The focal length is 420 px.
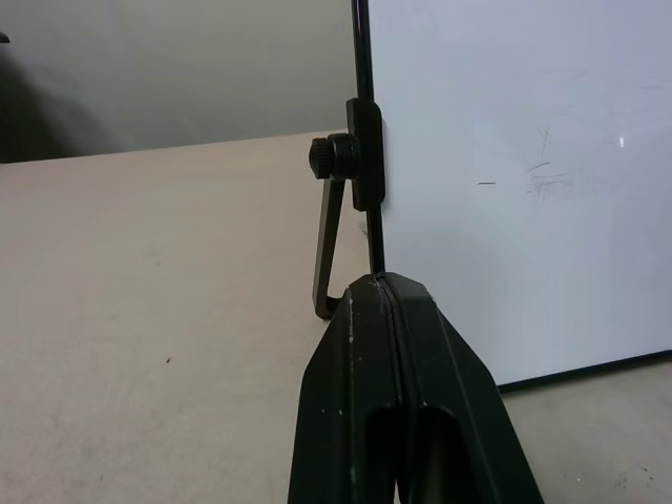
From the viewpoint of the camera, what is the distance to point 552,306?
16.1cm

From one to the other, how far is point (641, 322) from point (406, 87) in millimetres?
136

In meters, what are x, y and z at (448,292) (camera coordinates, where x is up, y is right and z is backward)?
(-0.015, 0.042, -0.155)

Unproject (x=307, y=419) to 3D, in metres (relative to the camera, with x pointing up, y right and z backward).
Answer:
(-0.025, -0.004, -0.062)

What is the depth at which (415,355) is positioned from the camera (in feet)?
0.214

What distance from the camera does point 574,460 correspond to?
0.481 ft

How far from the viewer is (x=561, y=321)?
0.163 m

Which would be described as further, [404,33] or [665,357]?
[665,357]

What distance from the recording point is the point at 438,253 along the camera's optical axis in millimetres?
151

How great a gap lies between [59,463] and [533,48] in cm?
23.9

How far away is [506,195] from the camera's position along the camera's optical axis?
0.149 m

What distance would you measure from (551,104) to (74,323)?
0.268m

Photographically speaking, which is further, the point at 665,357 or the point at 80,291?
the point at 80,291

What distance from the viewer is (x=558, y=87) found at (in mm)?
142

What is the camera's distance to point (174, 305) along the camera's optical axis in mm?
250

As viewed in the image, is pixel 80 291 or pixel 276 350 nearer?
pixel 276 350

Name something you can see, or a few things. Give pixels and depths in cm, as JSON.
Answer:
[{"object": "black side clip", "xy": [361, 158], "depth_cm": 13.5}]
